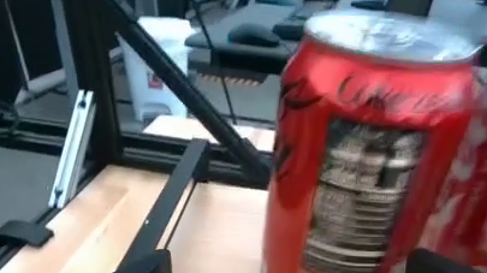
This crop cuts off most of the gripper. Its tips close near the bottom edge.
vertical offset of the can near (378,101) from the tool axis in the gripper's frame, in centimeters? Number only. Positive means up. +4.2
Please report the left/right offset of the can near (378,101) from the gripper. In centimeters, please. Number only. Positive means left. -2.4
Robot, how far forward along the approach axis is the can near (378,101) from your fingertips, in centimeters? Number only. 1.9
